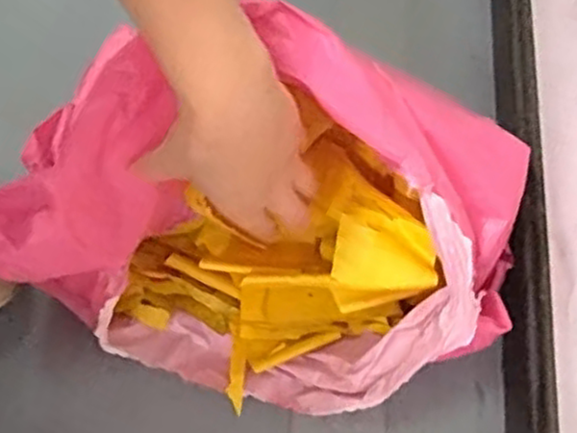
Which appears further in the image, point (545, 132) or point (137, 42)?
point (545, 132)

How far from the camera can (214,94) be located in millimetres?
360

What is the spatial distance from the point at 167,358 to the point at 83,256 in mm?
128

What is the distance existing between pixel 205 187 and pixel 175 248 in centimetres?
20.1

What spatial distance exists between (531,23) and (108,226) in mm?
401

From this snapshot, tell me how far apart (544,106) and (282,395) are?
313 mm

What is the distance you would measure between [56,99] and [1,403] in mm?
255

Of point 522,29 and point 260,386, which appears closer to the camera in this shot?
point 260,386

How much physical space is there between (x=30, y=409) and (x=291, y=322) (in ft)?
0.714

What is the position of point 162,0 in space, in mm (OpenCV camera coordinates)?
(-60, -102, 341)

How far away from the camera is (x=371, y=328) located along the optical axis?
0.573m

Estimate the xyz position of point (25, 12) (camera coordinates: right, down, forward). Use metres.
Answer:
(-0.219, -0.169, 0.602)

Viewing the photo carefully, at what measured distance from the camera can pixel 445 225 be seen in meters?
0.460

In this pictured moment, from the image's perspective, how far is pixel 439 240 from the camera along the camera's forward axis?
18.34 inches

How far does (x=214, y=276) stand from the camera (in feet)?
1.914

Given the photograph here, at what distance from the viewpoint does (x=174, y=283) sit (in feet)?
1.887

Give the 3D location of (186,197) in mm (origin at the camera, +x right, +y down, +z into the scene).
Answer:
(-83, -15, 589)

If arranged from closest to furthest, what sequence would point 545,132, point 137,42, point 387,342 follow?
point 137,42, point 387,342, point 545,132

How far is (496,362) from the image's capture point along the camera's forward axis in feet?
1.887

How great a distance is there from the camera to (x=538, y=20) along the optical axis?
2.117ft

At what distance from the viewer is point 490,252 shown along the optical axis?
1.742 ft

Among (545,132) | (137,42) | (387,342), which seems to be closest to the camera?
(137,42)

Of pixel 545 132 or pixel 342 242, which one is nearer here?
pixel 342 242
